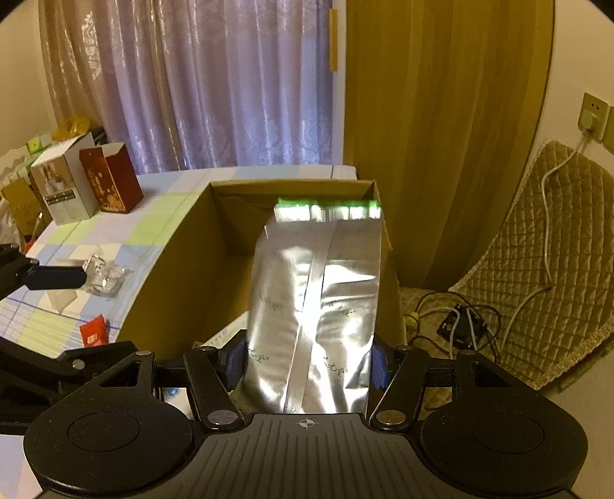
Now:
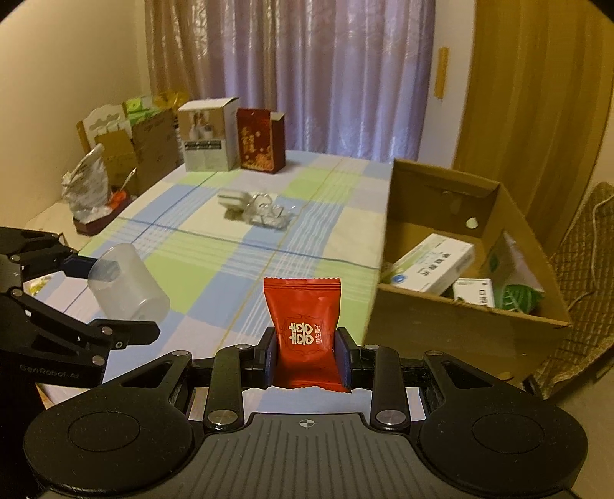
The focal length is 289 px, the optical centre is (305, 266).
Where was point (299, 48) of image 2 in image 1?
[188, 45]
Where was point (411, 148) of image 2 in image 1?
[324, 128]
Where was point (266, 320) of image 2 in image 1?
hidden
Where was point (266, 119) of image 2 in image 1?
[102, 157]
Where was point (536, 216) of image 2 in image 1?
[467, 193]
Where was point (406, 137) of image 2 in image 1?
[316, 118]
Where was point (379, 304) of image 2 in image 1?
hidden
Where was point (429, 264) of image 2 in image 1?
hidden
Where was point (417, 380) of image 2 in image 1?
on the gripper
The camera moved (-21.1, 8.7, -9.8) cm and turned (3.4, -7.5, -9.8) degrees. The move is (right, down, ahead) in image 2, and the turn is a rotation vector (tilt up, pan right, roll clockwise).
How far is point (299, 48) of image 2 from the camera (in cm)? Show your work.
Same point in image 1: (188, 45)
Lens distortion: too large to triangulate
Estimated depth ~ 121.9 cm
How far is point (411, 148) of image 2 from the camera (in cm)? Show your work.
Same point in image 1: (324, 128)
Lens distortion: too large to triangulate
Estimated depth ~ 143.4 cm
